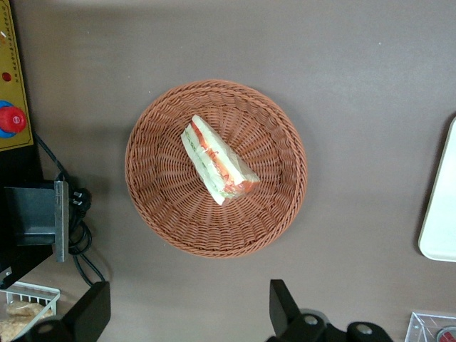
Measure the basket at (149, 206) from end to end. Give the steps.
True size ~ 28.8 cm
Edges: (125, 168), (306, 168)
Apparent size = 306 - 125 = 181 px
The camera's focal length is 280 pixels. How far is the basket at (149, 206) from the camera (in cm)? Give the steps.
Distance from the camera = focal length * true size / apparent size = 280 * 28.8 / 181 = 44.6 cm
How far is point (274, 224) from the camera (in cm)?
45.9
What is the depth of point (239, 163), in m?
0.410
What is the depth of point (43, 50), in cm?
46.9
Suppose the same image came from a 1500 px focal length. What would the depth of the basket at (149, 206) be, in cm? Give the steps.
Distance from the camera = focal length * true size / apparent size = 1500 * 28.8 / 181 = 238.7 cm
